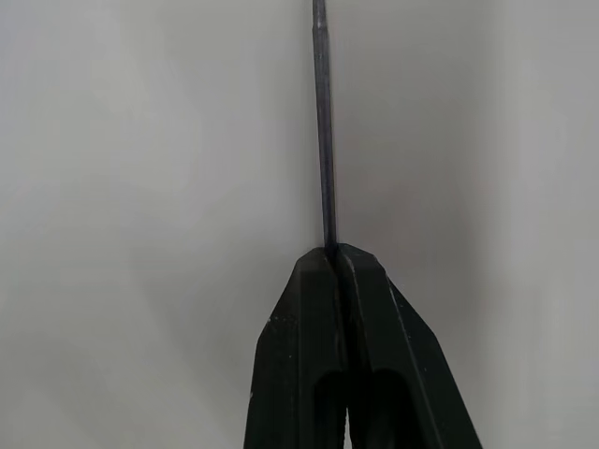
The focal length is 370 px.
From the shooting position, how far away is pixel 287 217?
9.3cm

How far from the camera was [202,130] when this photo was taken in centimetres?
8.3

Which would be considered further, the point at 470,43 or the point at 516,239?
the point at 516,239

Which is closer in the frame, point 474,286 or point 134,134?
point 134,134

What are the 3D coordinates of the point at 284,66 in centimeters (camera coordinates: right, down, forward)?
(-0.2, -3.4, 8.0)

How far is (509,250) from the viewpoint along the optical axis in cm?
10.1

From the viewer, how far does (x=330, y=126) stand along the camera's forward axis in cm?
8.3

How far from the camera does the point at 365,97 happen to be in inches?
3.17

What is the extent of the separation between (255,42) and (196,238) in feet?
0.159

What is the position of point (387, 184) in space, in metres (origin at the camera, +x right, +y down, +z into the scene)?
(0.023, -0.009, 0.089)

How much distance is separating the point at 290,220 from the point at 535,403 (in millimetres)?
114

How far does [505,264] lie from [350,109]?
0.210 ft

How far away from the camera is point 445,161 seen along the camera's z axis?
0.089 meters

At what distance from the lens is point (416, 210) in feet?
0.304

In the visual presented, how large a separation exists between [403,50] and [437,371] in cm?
6.4

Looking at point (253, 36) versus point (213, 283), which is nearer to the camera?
point (253, 36)

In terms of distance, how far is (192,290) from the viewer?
0.099 metres

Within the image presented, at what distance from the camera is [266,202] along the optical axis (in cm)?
9.1

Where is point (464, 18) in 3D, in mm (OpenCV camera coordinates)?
(37, -44, 78)

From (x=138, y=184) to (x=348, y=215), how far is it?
0.052 metres

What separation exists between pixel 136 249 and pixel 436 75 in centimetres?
8.4
